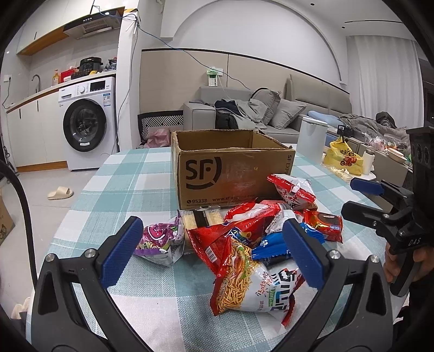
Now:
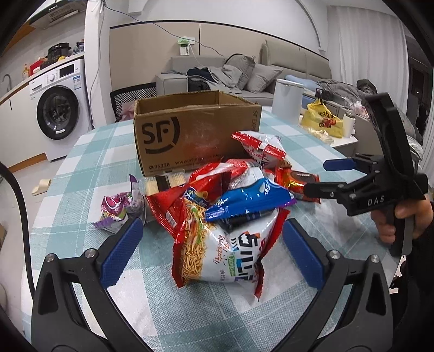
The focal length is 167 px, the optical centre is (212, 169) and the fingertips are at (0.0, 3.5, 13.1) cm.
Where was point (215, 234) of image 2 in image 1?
[260, 270]
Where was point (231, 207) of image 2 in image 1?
[275, 248]
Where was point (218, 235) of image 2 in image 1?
[262, 271]
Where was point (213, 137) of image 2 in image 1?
[250, 178]
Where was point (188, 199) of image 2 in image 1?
[233, 238]
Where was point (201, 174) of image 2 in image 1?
[239, 213]
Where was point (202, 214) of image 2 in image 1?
[248, 253]
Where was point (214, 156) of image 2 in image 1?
[249, 196]
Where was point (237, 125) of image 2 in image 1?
[273, 168]
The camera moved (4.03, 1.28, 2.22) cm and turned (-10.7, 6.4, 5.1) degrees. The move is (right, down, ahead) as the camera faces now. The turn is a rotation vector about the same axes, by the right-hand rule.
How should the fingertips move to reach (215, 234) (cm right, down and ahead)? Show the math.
Same point in image 1: (260, 270)
Lens distortion: too large to triangulate
Depth by eye ≈ 15.8 cm
Right of the camera ≈ 0.4 cm
Down from the camera ≈ 6.4 cm
Offset = (right, down, depth) - fingertips = (0.4, 6.4, 15.8) - (0.0, 3.5, 13.1) = (0.4, 2.9, 2.7) cm
Between the fingers? no
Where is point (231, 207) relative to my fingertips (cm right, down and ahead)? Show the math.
Same point in image 1: (275, 248)
Lens distortion: too large to triangulate
Depth by eye ≈ 16.7 cm
Right of the camera = (x - centre x) * depth / focal length = (231 - 212) * 16.7 / 167 = 1.9 cm
Down from the camera = (y - centre y) * depth / focal length = (207 - 169) * 16.7 / 167 = 3.8 cm
Offset = (right, down, depth) - fingertips = (1.9, 3.8, 16.7) - (0.0, 3.5, 13.1) = (1.9, 0.3, 3.6) cm
Between the fingers? no
